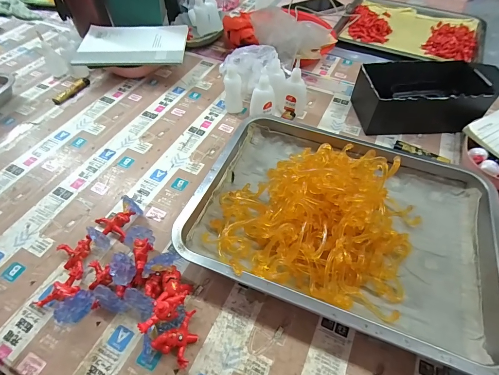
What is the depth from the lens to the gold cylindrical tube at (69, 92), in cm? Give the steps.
Edges: (54, 104), (88, 78)
Actual size parallel to the image plane ≈ 8.3 cm
Apparent size = √((88 - 54)² + (104 - 78)²) = 43 px
Focal length ≈ 290 px
Depth = focal length × actual size / apparent size = 290 × 8.3 / 43 = 56.0 cm
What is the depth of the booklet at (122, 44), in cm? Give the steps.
Edges: (78, 47), (185, 46)
Actual size parallel to the image plane ≈ 20.9 cm
Apparent size = √((185 - 78)² + (47 - 46)²) = 107 px
Depth = focal length × actual size / apparent size = 290 × 20.9 / 107 = 56.6 cm
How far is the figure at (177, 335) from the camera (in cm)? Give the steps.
Edges: (195, 310), (163, 354)
Actual size parallel to the image plane ≈ 5.2 cm
Apparent size = √((195 - 163)² + (354 - 310)²) = 54 px
Depth = focal length × actual size / apparent size = 290 × 5.2 / 54 = 27.9 cm
